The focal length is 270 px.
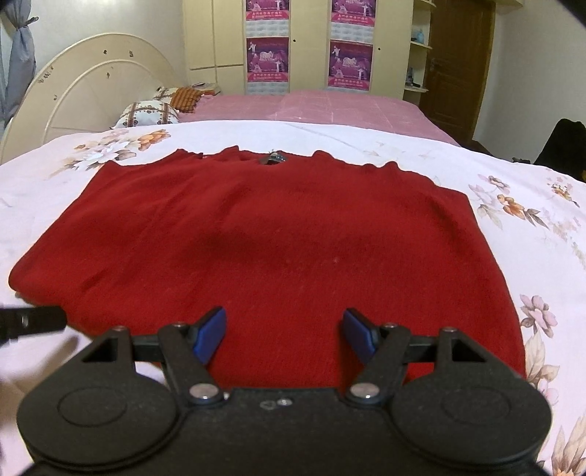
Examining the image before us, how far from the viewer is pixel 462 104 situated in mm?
2385

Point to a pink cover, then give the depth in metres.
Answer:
(329,106), 1.383 metres

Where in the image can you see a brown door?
[461,62]

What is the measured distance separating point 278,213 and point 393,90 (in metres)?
2.609

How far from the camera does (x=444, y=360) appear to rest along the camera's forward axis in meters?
0.066

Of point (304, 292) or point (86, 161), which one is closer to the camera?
point (304, 292)

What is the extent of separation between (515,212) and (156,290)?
433 millimetres

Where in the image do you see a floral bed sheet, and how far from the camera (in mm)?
[513, 190], 322 mm

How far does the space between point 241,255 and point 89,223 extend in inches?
6.33

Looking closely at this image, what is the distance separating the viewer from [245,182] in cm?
25.8

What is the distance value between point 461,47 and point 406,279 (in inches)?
132.57

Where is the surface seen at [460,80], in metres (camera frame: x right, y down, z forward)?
(1.989, -1.918, 2.188)

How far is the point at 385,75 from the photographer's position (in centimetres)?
203.7

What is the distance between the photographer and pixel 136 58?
4.311 ft

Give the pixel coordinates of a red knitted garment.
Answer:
(278, 238)

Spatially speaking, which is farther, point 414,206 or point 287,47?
point 287,47

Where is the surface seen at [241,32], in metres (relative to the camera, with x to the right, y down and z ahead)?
(-0.409, -1.953, 1.861)

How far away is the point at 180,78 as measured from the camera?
6.603 ft

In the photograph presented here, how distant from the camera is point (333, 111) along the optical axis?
130.7 centimetres

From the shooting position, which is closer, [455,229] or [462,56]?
[455,229]

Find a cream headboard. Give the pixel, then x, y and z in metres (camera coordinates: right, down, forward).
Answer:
[91,87], at (-1.087, -0.899, 1.023)

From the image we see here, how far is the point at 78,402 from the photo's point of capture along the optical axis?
41 millimetres
